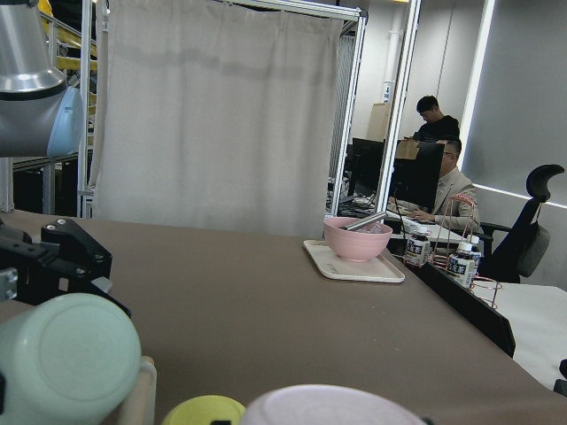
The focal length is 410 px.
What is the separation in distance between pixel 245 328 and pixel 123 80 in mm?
1508

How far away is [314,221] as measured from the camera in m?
2.014

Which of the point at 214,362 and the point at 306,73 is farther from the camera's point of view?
the point at 306,73

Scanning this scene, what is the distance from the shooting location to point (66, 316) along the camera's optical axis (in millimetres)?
235

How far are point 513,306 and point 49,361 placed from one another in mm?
1325

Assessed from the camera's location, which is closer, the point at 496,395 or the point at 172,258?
the point at 496,395

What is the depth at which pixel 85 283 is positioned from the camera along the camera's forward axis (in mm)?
343

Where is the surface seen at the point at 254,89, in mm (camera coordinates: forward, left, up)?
(1886, 138, 559)

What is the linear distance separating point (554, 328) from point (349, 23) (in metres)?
1.504

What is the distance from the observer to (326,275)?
101.0 cm

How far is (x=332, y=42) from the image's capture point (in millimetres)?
1886

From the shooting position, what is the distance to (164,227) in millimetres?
1300

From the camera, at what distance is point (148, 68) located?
182.2cm

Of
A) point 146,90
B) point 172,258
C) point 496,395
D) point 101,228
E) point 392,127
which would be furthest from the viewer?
point 146,90

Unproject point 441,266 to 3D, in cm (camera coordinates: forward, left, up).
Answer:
(116.2, -44.5, -15.8)

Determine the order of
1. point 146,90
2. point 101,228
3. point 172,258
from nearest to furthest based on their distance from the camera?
point 172,258, point 101,228, point 146,90

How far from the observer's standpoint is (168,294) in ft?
2.661

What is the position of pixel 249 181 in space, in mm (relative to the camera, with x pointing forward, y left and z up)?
(1946, 167, 139)

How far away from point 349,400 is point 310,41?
1.938 metres

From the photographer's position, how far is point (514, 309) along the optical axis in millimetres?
1223

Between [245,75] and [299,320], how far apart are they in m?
1.397

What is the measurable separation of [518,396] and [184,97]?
1689 millimetres

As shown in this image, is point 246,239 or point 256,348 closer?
point 256,348
